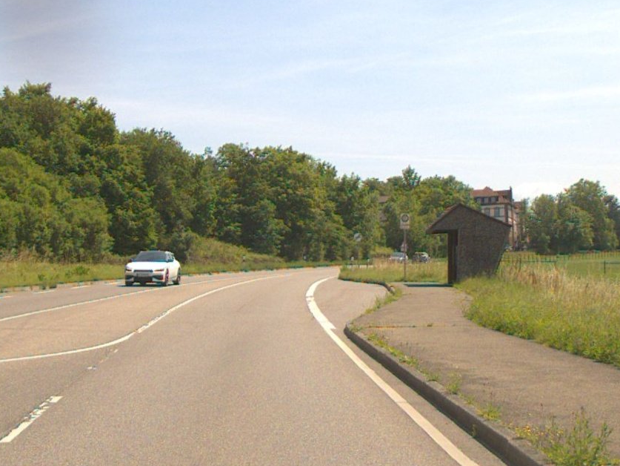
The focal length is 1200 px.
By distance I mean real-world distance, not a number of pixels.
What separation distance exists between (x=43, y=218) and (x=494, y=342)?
55.6 metres

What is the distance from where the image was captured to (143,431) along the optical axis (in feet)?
33.2

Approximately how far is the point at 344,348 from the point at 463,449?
9.68 metres

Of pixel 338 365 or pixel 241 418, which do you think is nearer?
pixel 241 418

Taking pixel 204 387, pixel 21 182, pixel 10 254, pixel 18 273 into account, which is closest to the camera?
pixel 204 387

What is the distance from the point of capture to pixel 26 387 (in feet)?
43.5

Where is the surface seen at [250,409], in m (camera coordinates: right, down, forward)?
(-0.58, 1.64, 11.60)

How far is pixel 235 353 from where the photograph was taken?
18.1 metres

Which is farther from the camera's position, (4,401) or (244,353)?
(244,353)

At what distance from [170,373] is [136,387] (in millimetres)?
1620

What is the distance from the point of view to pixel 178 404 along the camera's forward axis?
11955mm

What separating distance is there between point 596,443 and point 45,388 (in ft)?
24.1

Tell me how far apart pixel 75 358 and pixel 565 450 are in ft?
34.6

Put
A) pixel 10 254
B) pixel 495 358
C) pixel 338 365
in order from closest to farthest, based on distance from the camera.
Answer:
pixel 495 358, pixel 338 365, pixel 10 254

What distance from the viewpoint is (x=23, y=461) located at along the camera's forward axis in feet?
28.5

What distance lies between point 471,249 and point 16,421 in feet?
124

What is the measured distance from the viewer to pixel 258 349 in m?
18.8

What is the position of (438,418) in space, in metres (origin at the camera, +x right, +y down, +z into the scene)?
(1.18, 1.62, 11.08)

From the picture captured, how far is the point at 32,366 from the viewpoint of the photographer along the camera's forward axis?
51.8 ft

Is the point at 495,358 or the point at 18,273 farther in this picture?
the point at 18,273

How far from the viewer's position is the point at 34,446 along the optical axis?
9.23 m

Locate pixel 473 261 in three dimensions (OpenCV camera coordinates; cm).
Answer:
(644, 107, 4746)

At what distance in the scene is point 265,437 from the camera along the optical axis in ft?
32.4
